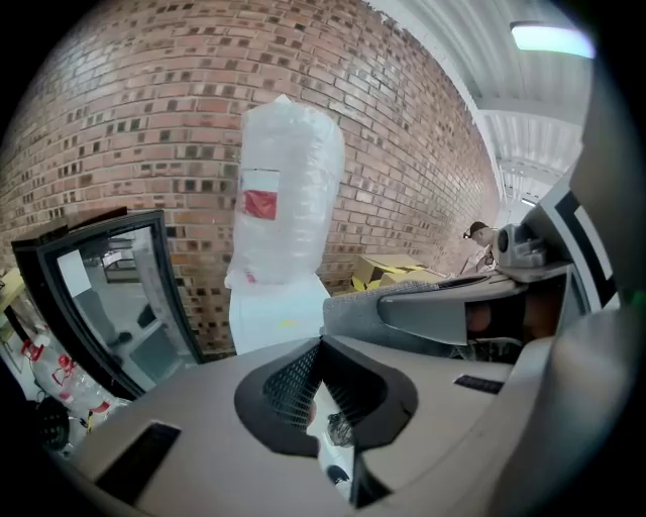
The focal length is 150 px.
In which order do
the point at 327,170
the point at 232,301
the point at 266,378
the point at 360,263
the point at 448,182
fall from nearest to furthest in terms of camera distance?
the point at 266,378 → the point at 327,170 → the point at 232,301 → the point at 360,263 → the point at 448,182

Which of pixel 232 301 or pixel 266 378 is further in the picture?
pixel 232 301

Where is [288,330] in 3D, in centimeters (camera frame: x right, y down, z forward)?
(-9.0, 19.1, 36.2)

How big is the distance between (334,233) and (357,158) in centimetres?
35.3

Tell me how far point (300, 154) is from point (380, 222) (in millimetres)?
650

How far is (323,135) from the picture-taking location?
0.246 meters

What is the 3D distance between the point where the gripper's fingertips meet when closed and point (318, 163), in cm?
28.4

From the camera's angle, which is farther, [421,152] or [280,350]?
[421,152]

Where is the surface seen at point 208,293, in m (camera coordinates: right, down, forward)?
(-0.524, 0.170, 0.590)

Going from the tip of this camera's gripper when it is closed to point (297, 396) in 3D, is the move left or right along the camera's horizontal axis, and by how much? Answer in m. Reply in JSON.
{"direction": "left", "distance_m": 0.024}

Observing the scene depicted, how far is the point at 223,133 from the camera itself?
361 mm

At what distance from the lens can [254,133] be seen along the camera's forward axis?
219 mm

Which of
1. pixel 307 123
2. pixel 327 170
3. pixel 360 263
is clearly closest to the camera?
pixel 307 123

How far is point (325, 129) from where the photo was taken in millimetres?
242

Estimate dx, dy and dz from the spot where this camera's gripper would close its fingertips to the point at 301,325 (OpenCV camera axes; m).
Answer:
(-0.065, 0.125, 0.259)

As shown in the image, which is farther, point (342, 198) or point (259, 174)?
point (342, 198)

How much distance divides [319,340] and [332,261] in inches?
26.92

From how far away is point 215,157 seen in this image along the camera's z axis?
0.387 m

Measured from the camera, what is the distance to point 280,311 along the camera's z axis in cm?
35.8

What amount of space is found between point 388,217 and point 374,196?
169 millimetres

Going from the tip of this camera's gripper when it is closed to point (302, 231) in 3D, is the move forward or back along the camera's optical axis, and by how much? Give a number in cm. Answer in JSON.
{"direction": "forward", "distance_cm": 21.2}

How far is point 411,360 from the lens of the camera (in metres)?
0.063

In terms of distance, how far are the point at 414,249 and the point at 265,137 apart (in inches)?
47.18

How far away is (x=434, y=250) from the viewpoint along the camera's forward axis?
4.180 ft

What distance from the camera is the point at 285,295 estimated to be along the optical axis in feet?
1.275

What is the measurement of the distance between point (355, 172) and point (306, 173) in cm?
43.1

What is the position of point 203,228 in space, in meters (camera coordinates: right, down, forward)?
(-0.442, -0.102, 0.474)
